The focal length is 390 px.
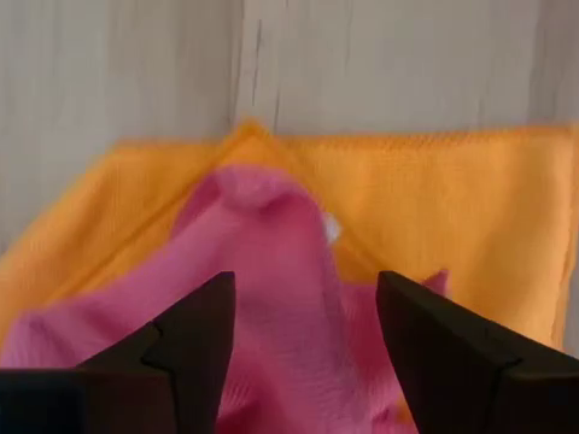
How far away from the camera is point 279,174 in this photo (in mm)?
125

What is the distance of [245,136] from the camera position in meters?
0.138

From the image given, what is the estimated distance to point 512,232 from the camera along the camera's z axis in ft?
0.481

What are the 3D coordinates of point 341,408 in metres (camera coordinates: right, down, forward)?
(0.013, 0.049, 0.101)

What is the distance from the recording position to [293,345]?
0.350 feet

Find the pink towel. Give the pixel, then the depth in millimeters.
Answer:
[253,315], 111 millimeters

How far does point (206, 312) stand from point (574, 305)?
150 mm

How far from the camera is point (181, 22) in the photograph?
141mm

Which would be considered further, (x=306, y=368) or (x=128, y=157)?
(x=128, y=157)

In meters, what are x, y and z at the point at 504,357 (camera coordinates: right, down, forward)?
(0.034, 0.022, 0.063)

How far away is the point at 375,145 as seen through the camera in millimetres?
145

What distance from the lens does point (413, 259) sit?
0.146 m

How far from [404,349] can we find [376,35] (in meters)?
0.111

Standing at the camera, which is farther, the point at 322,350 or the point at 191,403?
the point at 322,350

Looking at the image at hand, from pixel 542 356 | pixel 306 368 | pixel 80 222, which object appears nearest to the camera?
pixel 542 356

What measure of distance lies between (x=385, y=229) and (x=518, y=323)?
59mm

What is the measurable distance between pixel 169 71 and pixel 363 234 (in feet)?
0.304

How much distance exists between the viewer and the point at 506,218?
0.482 ft
